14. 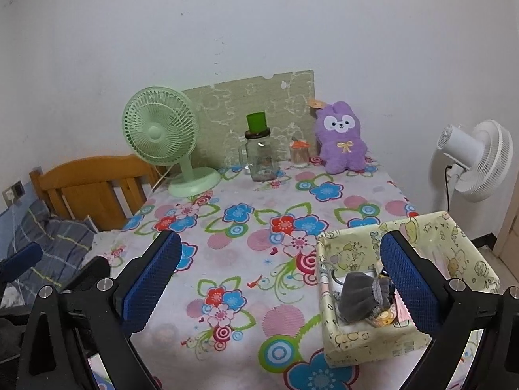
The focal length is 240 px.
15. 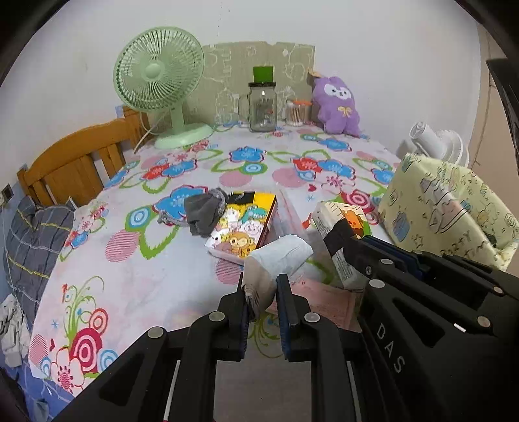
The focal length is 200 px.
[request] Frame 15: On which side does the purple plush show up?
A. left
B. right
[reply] B. right
